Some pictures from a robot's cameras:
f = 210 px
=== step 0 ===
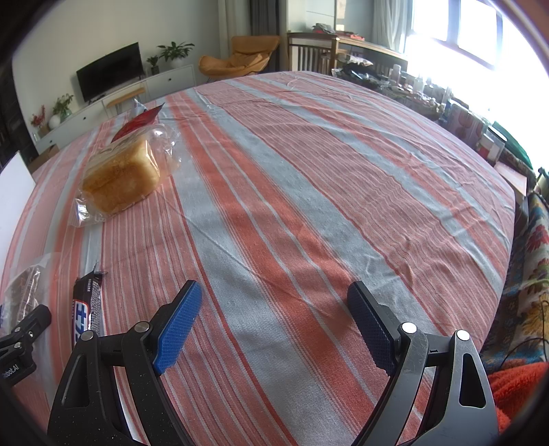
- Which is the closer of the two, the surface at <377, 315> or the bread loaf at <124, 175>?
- the surface at <377, 315>
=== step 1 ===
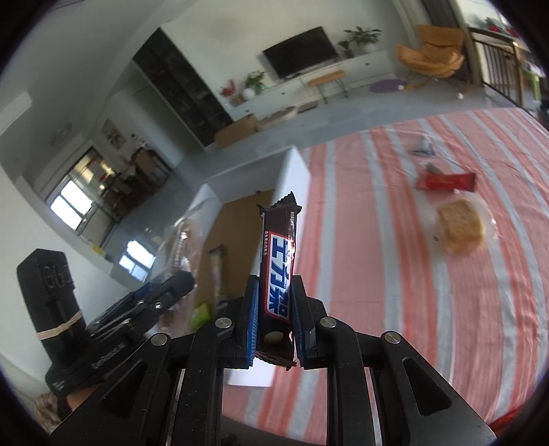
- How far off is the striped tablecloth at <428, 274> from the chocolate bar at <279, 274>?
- 26.6cm
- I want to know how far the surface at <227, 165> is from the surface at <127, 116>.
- 287.9cm
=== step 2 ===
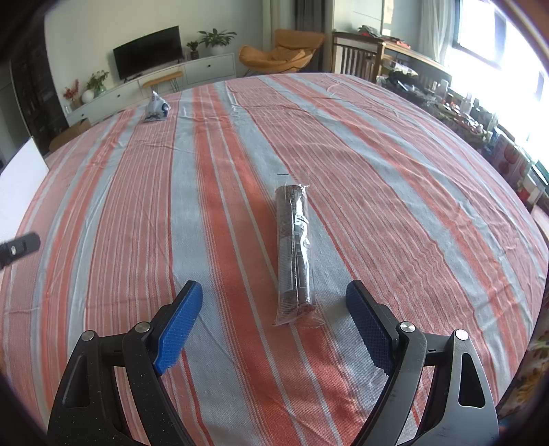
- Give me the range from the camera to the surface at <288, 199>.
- 14.5cm
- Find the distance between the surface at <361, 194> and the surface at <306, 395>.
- 15.4cm
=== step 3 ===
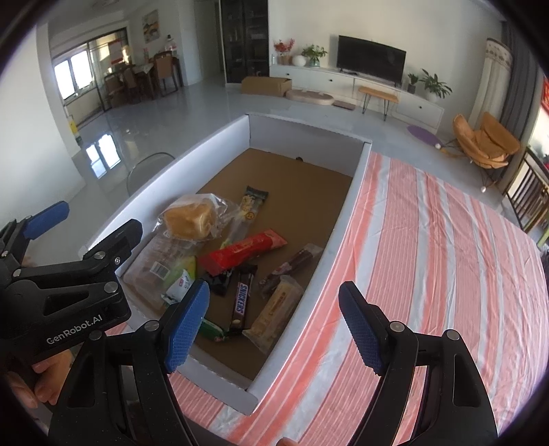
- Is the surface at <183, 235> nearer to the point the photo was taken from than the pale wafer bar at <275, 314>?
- no
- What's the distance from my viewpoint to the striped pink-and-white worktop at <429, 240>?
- 34.8cm
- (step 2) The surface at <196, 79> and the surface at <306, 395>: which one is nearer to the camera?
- the surface at <306, 395>
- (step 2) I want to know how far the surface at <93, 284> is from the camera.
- 11.8cm
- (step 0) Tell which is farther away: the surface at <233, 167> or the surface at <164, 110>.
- the surface at <164, 110>
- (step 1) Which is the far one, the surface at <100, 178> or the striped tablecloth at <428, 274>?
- the surface at <100, 178>
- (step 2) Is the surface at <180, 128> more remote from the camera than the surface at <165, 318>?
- yes
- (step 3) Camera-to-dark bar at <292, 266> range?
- 30.9cm
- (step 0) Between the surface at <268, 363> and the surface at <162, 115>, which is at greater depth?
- the surface at <162, 115>
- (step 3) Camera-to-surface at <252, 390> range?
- 13.8cm
